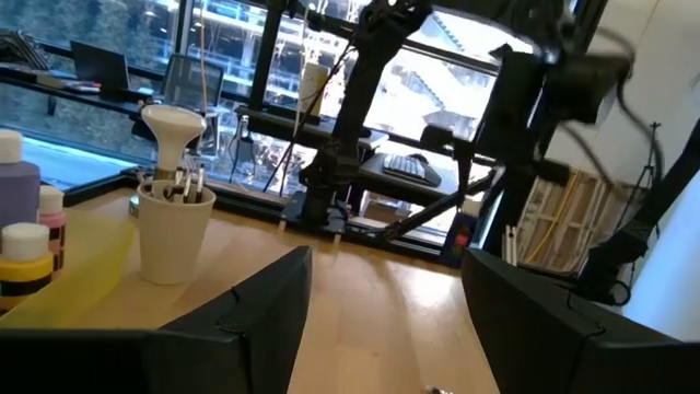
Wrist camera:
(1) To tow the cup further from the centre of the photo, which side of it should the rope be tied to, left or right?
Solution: left
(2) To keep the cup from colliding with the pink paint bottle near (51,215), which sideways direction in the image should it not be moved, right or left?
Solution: left
